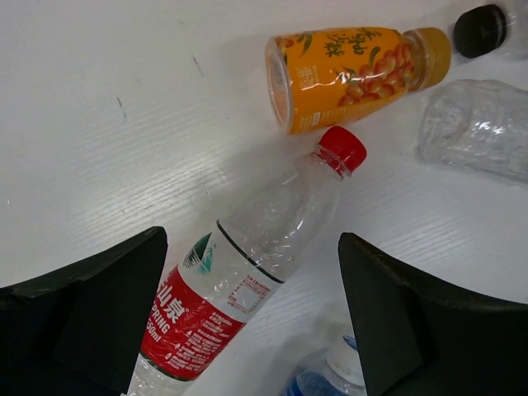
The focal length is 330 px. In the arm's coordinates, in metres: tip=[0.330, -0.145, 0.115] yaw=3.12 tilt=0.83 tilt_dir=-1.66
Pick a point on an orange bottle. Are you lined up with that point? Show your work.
Orange bottle: pixel (332, 76)
Where the gripper would land if lowered straight down: (248, 224)
Offset right in the picture ≈ 0.048 m
Offset up in the picture ≈ 0.087 m
Picture right, in the arm's axes = (cos(yaw), sin(yaw)) = (cos(3.12), sin(3.12)) = (-1.000, 0.022)
Picture up, in the arm's axes = (-sin(yaw), cos(yaw)) = (-0.022, -1.000)
Move = offset right × picture right + offset up × picture up = 0.048 × (-1.000, 0.022) + 0.087 × (-0.022, -1.000) = (-0.050, -0.086) m
Target = tip + move = (0.330, -0.145) + (-0.050, -0.086) = (0.280, -0.231) m
Length of the move = √((-0.050)² + (-0.086)²) = 0.099 m
Lined up (within 0.02 m)? 0.099 ≥ 0.02, so no
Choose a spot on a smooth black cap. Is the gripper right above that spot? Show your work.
Smooth black cap: pixel (481, 29)
Where the gripper would land if lowered straight down: (248, 224)
Offset right in the picture ≈ 0.157 m
Offset up in the picture ≈ 0.129 m
Picture right, in the arm's axes = (cos(yaw), sin(yaw)) = (cos(3.12), sin(3.12)) = (-1.000, 0.022)
Picture up, in the arm's axes = (-sin(yaw), cos(yaw)) = (-0.022, -1.000)
Move = offset right × picture right + offset up × picture up = 0.157 × (-1.000, 0.022) + 0.129 × (-0.022, -1.000) = (-0.160, -0.126) m
Target = tip + move = (0.330, -0.145) + (-0.160, -0.126) = (0.170, -0.271) m
Length of the move = √((-0.160)² + (-0.126)²) = 0.204 m
Lined up (within 0.02 m)? 0.204 ≥ 0.02, so no
